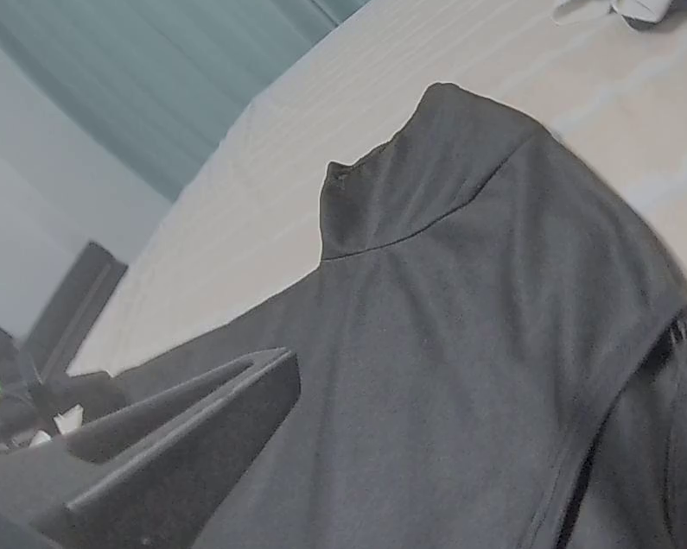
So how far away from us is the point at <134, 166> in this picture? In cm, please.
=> 255.9 centimeters.
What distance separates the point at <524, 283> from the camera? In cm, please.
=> 17.9 centimeters.
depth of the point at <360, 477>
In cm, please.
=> 20.2 centimeters.
